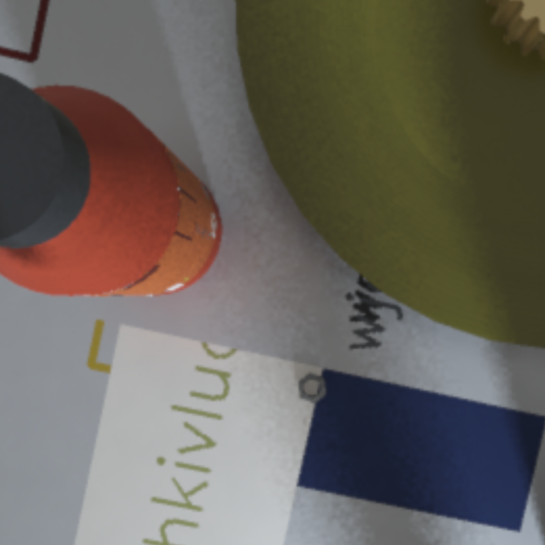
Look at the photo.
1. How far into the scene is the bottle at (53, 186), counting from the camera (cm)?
I'd say 11.3 centimeters.
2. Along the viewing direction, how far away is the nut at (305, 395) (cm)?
Somewhere near 22.1 centimeters.
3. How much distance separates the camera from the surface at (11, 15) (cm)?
The camera is 23.9 centimeters from the surface at (11, 15).
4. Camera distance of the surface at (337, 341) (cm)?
22.6 centimeters from the camera.
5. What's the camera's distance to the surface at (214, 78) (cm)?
Its depth is about 23.3 centimeters.
